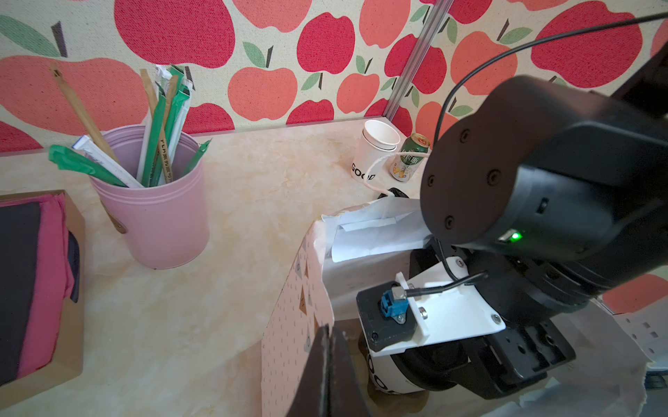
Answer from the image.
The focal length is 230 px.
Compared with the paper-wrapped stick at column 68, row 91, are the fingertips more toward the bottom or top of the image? Bottom.
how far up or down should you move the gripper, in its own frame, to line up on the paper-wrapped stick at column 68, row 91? 3.0 inches up.
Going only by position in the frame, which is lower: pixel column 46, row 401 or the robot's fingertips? Pixel column 46, row 401.
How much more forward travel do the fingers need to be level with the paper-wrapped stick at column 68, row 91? 7.2 inches.
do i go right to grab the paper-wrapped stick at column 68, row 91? No.
